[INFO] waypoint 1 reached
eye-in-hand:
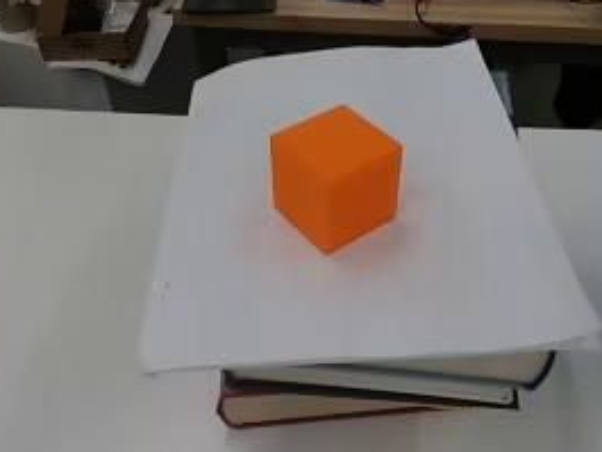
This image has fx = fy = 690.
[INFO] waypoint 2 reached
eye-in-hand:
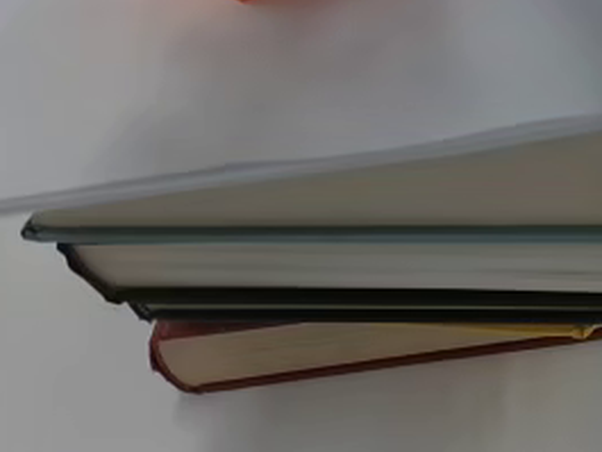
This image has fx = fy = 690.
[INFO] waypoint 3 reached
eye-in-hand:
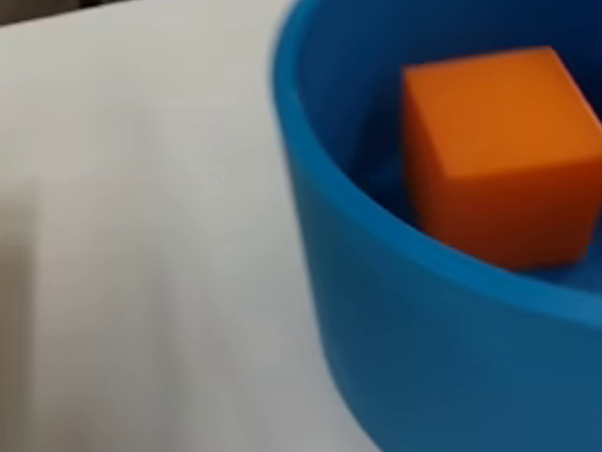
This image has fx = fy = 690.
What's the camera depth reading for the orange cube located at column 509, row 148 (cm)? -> The orange cube located at column 509, row 148 appears at a camera distance of 21.0 cm.
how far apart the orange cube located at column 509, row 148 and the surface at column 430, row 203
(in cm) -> A string stretched from the orange cube located at column 509, row 148 to the surface at column 430, row 203 would measure 3.2 cm.
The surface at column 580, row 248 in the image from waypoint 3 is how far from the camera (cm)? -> The distance between the camera and the surface at column 580, row 248 in the image from waypoint 3 comes out to 24.1 cm.
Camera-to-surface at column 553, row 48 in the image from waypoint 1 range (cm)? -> The distance from the camera to the surface at column 553, row 48 in the image from waypoint 1 is 114.4 cm.
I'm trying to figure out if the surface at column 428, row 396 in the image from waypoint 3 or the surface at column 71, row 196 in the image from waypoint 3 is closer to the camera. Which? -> Looking at the surface at column 428, row 396 in the image from waypoint 3 and the surface at column 71, row 196 in the image from waypoint 3, the camera sits closer to the surface at column 428, row 396 in the image from waypoint 3.
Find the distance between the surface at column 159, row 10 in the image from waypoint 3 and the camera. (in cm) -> The surface at column 159, row 10 in the image from waypoint 3 appears at a camera distance of 39.4 cm.
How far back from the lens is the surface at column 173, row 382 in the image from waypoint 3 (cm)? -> The distance between the camera and the surface at column 173, row 382 in the image from waypoint 3 comes out to 23.8 cm.
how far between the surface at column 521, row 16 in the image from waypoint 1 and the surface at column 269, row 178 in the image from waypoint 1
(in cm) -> Straight-line distance, the surface at column 521, row 16 in the image from waypoint 1 to the surface at column 269, row 178 in the image from waypoint 1: 87.7 cm.
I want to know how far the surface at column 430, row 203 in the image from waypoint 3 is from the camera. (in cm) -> From the lens, the surface at column 430, row 203 in the image from waypoint 3 is about 23.0 cm away.
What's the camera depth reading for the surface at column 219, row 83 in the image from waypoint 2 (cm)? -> The surface at column 219, row 83 in the image from waypoint 2 lies at roughly 14.8 cm from the camera.
